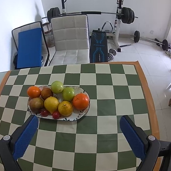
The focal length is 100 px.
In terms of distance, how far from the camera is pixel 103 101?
432 mm

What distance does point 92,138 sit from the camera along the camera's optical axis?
0.345 metres

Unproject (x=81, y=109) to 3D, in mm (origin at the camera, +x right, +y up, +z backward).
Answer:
(-15, -89, -381)

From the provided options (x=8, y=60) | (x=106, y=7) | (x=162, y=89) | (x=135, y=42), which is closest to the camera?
(x=8, y=60)

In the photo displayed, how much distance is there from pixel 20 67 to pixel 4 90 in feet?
1.816

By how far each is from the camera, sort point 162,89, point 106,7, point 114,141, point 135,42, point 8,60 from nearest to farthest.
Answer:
1. point 114,141
2. point 8,60
3. point 162,89
4. point 106,7
5. point 135,42

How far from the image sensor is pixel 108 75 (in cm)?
51.6

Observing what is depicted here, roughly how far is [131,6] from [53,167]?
98.91 inches

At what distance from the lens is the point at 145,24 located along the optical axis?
1.781 meters

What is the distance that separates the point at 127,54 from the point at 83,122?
68.48 inches

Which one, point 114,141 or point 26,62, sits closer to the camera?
point 114,141

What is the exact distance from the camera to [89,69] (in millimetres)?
542

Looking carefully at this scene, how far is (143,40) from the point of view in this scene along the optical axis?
2.105 metres

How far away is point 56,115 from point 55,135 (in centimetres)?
8.2

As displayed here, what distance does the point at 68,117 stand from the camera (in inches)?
14.88

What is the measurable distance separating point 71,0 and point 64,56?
4.400 ft

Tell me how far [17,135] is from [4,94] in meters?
0.568

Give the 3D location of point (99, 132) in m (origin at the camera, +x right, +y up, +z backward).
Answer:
(0.053, -0.175, -0.358)

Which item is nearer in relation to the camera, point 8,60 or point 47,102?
point 47,102

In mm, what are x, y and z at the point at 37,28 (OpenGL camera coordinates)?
(-502, 616, -884)

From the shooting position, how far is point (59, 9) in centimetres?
141.6

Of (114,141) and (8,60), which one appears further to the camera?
(8,60)

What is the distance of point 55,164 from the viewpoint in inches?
11.12
